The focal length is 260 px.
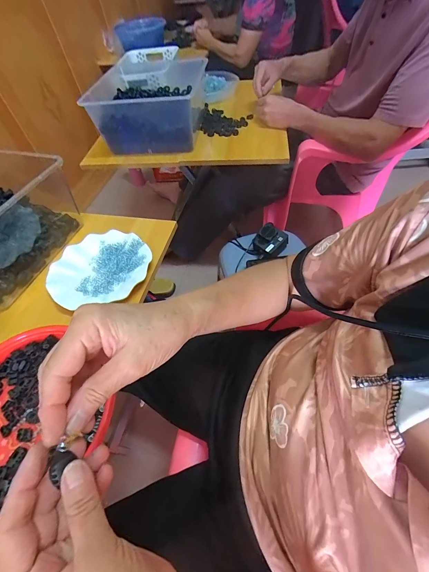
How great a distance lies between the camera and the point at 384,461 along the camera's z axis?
0.553 ft

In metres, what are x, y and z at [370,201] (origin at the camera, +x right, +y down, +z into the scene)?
(0.541, -0.293, 0.909)

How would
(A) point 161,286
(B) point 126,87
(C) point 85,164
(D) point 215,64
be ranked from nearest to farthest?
1. (C) point 85,164
2. (B) point 126,87
3. (A) point 161,286
4. (D) point 215,64

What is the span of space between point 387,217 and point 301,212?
2.546 feet

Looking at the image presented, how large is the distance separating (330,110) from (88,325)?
0.936 m

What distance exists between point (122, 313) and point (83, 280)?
346 mm

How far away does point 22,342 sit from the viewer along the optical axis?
41.2 centimetres

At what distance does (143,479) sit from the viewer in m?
0.685

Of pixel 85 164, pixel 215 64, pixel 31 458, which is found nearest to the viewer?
pixel 31 458

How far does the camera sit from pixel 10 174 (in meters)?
0.749

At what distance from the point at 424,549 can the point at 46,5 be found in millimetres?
1826

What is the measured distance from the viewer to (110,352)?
19.7cm

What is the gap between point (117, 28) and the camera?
1435 mm

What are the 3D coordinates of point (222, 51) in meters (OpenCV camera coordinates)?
(0.040, -1.142, 1.281)

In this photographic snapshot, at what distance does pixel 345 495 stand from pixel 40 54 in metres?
1.636

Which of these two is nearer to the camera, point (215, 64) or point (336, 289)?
point (336, 289)

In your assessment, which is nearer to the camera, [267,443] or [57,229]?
[267,443]

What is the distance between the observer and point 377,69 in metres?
0.710

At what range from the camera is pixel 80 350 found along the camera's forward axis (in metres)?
0.180

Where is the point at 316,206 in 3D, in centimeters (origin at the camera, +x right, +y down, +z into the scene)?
(36.1, -28.4, 93.1)

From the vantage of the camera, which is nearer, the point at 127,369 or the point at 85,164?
the point at 127,369

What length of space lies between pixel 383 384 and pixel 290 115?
80.1 cm

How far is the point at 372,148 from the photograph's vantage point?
0.654m
